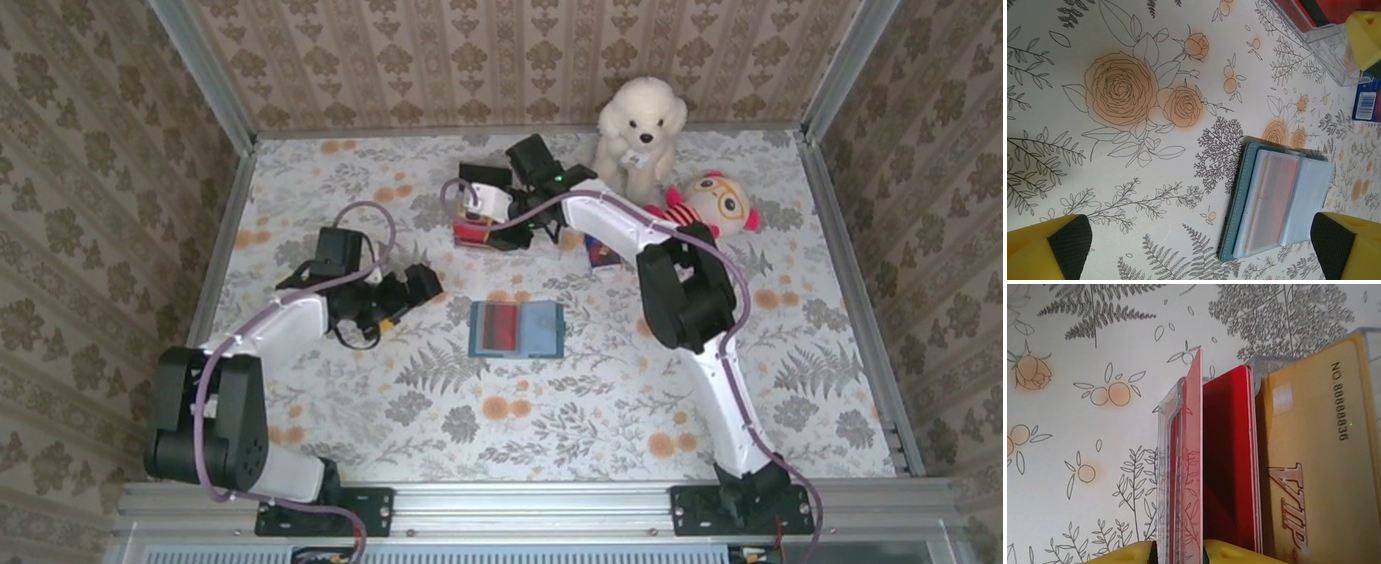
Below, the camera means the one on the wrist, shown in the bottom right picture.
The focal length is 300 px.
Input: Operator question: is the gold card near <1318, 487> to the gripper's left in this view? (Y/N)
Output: N
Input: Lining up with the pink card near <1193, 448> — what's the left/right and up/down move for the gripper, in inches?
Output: 0.1 to the right, 1.5 up
